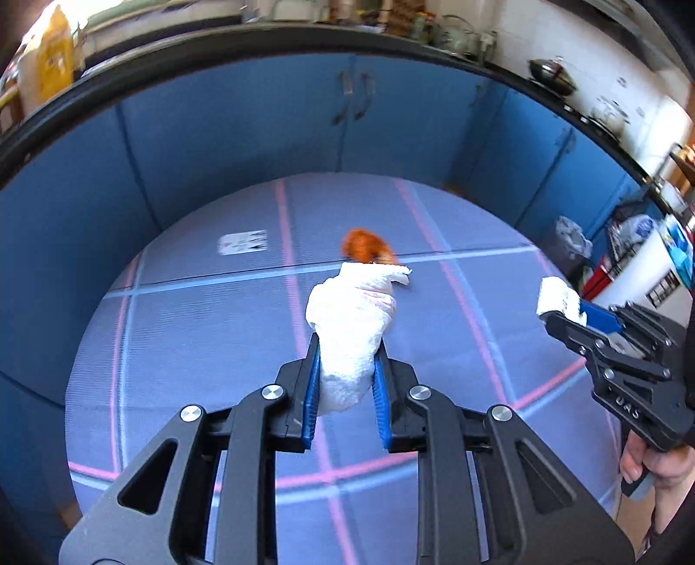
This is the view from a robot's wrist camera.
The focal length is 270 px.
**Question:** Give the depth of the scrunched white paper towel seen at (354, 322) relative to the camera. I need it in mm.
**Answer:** 104 millimeters

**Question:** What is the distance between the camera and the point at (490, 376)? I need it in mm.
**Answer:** 192 millimeters

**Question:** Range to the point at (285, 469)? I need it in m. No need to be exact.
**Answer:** 0.14 meters

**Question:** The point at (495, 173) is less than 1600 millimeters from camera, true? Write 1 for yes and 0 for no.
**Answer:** 1

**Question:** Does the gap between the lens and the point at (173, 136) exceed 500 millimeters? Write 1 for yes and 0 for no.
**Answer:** 0

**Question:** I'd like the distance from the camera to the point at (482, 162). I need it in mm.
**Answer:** 1222 millimeters

